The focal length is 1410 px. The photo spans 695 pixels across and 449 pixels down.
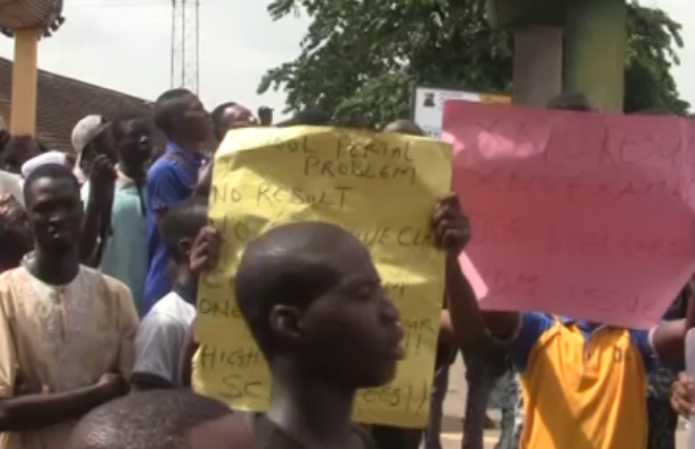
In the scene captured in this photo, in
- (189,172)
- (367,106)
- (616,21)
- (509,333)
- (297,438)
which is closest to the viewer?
(297,438)

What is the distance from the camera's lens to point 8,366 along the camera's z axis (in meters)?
4.06

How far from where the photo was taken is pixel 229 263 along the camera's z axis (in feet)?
10.3

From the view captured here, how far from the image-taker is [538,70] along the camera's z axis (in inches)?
460

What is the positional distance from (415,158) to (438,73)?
18.5 metres

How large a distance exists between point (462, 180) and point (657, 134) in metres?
0.51

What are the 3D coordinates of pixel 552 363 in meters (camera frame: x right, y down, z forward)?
(0.55, 0.37, 3.80)

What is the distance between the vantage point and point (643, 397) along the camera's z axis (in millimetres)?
3843

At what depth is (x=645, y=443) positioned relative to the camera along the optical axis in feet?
12.9

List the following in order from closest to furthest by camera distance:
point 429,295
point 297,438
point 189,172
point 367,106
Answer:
point 297,438 → point 429,295 → point 189,172 → point 367,106

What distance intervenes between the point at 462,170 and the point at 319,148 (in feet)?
1.74

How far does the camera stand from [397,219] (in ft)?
10.5

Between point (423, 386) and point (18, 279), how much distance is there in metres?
1.59

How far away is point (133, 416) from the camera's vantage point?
5.34ft

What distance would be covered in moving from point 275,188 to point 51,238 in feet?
4.20

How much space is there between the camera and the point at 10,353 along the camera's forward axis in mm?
4081

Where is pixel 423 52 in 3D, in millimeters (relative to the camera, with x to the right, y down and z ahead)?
(1155, -2623, 21520)

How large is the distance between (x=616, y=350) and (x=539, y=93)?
7803 millimetres

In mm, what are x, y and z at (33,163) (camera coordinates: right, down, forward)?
(-1502, -295, 6804)

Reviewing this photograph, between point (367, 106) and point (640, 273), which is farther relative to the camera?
point (367, 106)

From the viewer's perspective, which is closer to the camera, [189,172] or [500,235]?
[500,235]

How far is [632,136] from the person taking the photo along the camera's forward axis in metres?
3.57

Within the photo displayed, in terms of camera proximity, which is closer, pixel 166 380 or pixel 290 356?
pixel 290 356
